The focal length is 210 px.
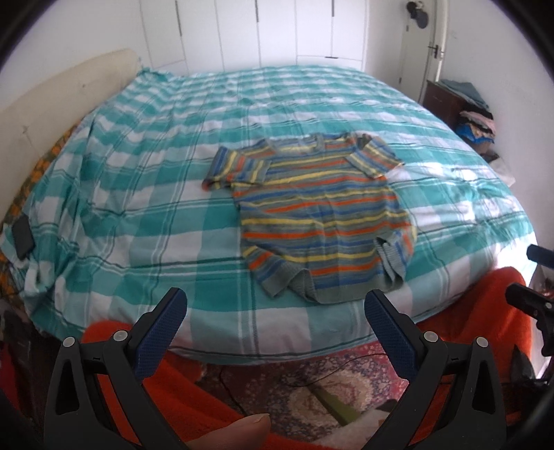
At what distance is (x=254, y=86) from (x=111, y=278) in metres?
1.176

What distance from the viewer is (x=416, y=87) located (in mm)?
1999

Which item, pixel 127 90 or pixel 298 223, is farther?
pixel 127 90

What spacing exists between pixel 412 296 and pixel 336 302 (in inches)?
5.29

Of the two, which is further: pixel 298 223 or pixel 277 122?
pixel 277 122

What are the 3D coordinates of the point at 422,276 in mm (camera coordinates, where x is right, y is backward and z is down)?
(259, -303, 84)

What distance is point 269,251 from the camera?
0.369m

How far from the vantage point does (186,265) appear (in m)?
0.365

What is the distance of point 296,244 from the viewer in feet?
1.214

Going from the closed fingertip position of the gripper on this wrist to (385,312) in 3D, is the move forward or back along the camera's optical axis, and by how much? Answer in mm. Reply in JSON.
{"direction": "back", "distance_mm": 43}

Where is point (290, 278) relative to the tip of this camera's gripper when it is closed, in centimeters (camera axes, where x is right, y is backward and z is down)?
(2.5, -19.1, 4.1)

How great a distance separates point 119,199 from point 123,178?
0.087m

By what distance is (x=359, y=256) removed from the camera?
34.3 centimetres

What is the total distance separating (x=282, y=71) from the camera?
1.210 m

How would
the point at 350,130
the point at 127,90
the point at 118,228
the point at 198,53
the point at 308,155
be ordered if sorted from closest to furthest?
1. the point at 118,228
2. the point at 308,155
3. the point at 350,130
4. the point at 127,90
5. the point at 198,53

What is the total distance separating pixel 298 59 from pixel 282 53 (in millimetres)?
184

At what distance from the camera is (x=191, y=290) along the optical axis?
0.332m

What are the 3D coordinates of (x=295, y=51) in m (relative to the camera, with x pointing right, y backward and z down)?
(0.221, -1.703, -1.900)

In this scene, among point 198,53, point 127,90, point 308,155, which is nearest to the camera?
point 308,155

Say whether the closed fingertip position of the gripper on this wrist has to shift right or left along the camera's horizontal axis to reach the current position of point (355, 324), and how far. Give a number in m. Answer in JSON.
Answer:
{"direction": "right", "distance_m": 0.122}

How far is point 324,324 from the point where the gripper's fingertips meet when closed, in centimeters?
20.4

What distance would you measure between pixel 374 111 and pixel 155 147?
88.3 centimetres

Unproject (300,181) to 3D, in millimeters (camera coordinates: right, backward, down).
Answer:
(60, -495, -113)

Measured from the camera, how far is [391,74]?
2.203 metres

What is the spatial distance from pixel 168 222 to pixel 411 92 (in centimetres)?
339.4

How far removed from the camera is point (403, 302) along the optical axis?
286 millimetres
